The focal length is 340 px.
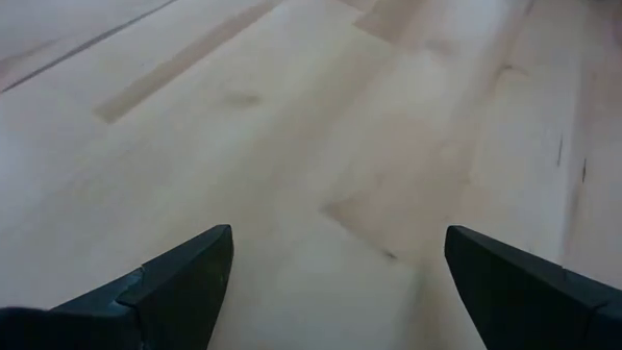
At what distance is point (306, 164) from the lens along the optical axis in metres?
0.137

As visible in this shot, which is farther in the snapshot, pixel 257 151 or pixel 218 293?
pixel 257 151

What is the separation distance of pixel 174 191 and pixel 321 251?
0.057 m

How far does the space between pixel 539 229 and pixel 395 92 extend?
9.0 centimetres

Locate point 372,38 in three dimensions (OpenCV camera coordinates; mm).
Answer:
(36, -80, 198)

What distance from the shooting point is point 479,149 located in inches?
6.23

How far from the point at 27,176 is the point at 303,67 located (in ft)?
0.404

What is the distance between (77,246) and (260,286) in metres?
0.059

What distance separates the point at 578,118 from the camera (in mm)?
185

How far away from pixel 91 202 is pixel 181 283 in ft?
0.210

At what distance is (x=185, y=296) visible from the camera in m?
0.074

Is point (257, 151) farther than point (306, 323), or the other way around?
point (257, 151)

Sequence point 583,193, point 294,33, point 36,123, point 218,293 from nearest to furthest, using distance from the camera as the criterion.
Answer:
1. point 218,293
2. point 36,123
3. point 583,193
4. point 294,33

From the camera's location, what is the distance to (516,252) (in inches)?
3.30

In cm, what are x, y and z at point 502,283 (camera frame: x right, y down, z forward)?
(4.6, 2.6, 7.9)

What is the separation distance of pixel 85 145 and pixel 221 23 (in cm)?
9.8

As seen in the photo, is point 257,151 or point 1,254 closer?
point 1,254

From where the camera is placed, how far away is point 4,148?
12.0cm

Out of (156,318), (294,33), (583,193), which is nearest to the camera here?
(156,318)

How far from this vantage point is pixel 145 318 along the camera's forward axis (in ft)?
0.194

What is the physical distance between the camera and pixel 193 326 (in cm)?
7.8

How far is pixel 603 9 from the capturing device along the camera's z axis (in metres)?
0.274

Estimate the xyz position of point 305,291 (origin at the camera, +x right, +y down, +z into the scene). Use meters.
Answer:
(-0.002, 0.037, 0.108)
